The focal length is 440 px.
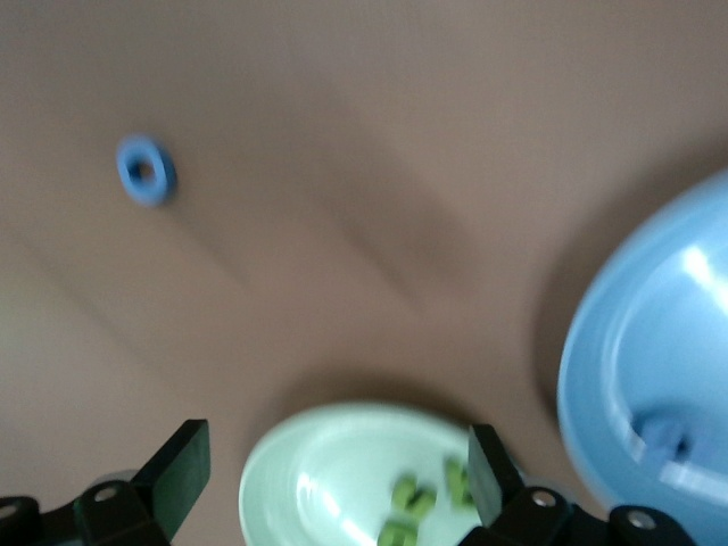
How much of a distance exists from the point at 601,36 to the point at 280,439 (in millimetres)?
264

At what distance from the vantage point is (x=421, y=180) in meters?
0.214

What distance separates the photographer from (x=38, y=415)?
1.180 feet

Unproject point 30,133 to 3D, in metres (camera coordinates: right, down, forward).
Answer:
(-0.207, -0.089, 0.268)

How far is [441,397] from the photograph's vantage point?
9.83 inches

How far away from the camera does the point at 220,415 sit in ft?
0.993

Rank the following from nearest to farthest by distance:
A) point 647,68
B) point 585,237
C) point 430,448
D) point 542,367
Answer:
1. point 647,68
2. point 585,237
3. point 542,367
4. point 430,448

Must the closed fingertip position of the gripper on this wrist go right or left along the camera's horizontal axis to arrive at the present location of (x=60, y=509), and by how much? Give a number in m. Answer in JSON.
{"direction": "left", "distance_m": 0.065}

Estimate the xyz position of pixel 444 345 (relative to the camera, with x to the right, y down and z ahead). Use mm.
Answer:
(42, 37, 239)

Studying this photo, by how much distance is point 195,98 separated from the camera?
0.232m

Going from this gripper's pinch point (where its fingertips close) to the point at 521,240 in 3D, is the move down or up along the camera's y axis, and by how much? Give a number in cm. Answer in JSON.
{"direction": "up", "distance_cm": 8.0}

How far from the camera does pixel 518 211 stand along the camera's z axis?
0.207 meters

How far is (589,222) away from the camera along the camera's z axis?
7.87 inches

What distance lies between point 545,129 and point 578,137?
0.014 metres

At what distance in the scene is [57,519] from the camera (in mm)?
102

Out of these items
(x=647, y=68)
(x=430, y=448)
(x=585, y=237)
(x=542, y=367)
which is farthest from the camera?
(x=430, y=448)

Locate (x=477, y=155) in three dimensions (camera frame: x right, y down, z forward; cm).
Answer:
(5.1, -5.7, 20.4)

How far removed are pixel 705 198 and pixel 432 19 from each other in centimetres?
13.5

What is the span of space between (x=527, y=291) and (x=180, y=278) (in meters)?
0.203

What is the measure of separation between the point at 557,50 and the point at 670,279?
11.0 centimetres

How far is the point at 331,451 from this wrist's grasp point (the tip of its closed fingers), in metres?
0.122

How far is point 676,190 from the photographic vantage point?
18.6 cm

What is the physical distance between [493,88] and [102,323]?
0.946 ft

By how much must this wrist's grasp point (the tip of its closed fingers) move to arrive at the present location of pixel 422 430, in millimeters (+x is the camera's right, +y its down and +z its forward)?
(42, 25, 86)

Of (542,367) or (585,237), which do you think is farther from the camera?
(542,367)

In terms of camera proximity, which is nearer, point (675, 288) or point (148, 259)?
point (675, 288)

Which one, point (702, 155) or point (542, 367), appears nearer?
point (702, 155)
